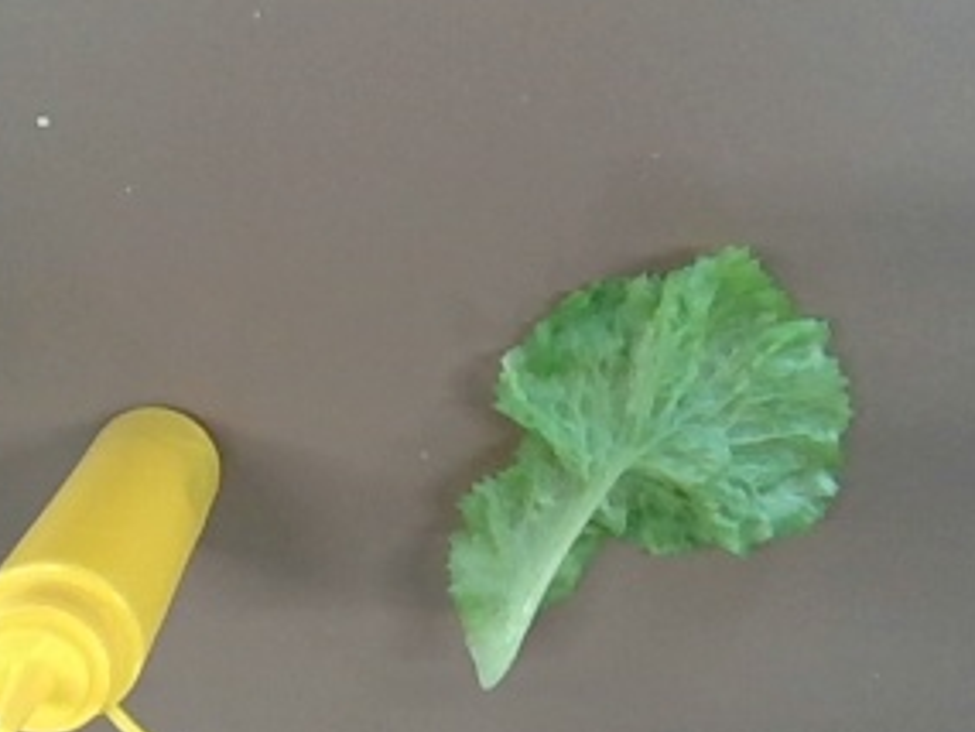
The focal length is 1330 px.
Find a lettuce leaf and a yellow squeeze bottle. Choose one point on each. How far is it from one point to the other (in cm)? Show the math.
Lettuce leaf: at (679, 401), depth ~ 45.5 cm
Yellow squeeze bottle: at (70, 610), depth ~ 33.5 cm
Gap across the image ~ 18.5 cm
Depth gap = 45.5 - 33.5 = 12.0 cm
Straight-line distance = sqrt(gap across the image**2 + depth gap**2) = sqrt(18.5**2 + 12.0**2) = 22.1 cm
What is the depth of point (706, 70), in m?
0.441
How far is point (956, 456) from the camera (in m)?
0.475
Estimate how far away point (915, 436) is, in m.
0.474
